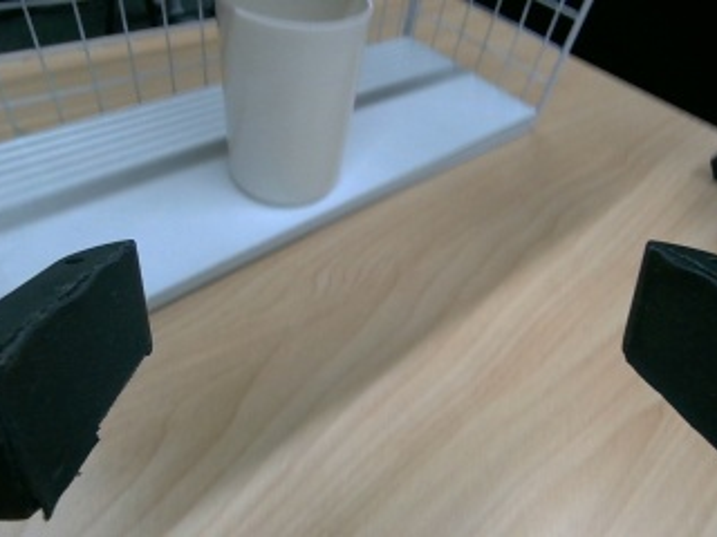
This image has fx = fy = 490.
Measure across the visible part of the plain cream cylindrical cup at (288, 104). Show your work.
True size ≈ 6.3 cm
Edge pixels: (225, 104), (352, 104)
Size in pixels = 352 - 225 = 127 px
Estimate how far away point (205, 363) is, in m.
0.221
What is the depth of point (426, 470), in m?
0.203
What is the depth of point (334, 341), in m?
0.239
